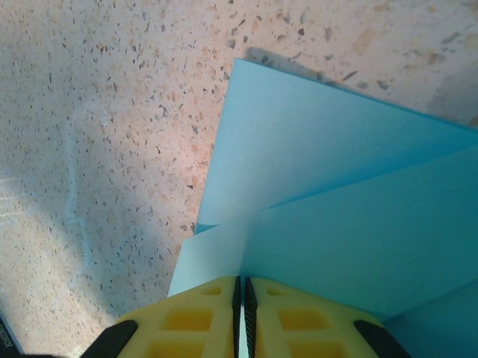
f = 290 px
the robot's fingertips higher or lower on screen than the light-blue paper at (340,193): lower
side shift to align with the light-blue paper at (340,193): 2 centimeters to the right
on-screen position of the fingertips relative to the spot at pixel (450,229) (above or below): below
